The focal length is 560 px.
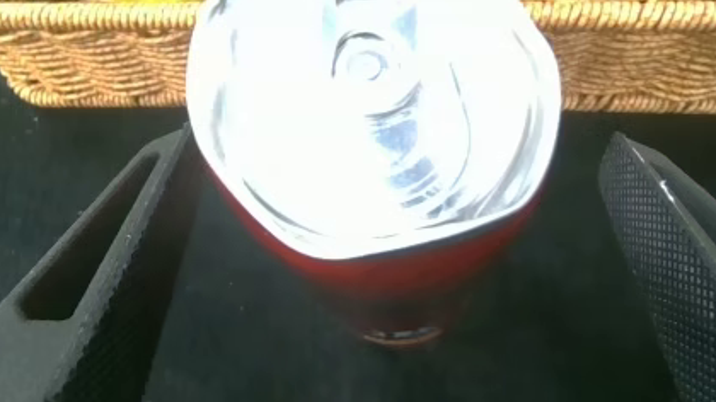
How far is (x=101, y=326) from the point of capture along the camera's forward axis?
0.266ft

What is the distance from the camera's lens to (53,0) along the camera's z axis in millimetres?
266

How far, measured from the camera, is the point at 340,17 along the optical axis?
0.279 feet

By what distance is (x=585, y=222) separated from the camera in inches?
8.55

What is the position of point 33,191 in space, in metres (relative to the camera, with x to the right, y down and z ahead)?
(-0.142, -0.004, 0.242)

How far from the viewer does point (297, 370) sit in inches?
8.27

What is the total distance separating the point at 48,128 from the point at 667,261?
0.826 ft

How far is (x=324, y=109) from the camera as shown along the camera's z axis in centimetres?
8.2

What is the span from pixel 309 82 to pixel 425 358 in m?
0.149

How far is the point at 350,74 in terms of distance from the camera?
3.27 inches

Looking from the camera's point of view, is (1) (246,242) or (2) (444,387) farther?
(1) (246,242)

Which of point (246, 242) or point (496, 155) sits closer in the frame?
point (496, 155)

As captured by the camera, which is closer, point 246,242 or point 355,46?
point 355,46

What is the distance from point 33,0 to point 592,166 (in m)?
0.267

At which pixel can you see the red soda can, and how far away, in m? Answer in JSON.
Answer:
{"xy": [372, 171], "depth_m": 0.080}

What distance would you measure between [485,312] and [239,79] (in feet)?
0.509

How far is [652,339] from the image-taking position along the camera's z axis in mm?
202

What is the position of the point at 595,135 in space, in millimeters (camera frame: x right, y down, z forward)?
(99, -27, 227)
